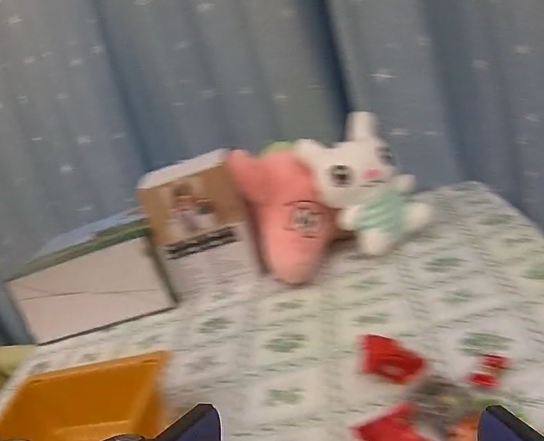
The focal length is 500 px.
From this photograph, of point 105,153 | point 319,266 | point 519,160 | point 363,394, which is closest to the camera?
point 363,394

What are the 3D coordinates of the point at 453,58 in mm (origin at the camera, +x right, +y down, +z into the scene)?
(305, -292, 822)

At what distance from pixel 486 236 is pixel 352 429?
1.178ft

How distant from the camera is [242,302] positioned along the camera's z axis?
0.69m

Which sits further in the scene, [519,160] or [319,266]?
[519,160]

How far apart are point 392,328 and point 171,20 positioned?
2.410 feet

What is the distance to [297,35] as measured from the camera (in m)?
0.82

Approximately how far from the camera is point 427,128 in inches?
33.16

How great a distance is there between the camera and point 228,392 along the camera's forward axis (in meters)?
0.51

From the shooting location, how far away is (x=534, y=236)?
0.60 meters

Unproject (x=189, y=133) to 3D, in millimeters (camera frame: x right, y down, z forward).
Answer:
(-169, -178, 1019)

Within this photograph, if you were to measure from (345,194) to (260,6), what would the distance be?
382 millimetres

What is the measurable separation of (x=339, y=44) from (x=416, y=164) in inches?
9.89

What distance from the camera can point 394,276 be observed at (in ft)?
2.04

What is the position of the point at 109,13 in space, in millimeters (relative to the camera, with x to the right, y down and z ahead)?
(-353, -441, 981)

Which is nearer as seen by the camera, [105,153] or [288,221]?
[288,221]

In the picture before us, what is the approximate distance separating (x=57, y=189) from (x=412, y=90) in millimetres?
833

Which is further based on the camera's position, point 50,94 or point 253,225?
point 50,94

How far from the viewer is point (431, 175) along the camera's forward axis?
0.87 metres

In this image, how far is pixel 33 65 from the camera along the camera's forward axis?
1.04 m

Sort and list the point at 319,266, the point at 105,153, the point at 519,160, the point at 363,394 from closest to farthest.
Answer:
the point at 363,394 → the point at 319,266 → the point at 519,160 → the point at 105,153

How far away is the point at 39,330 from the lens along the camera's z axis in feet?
2.54

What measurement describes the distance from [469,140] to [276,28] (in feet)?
1.30
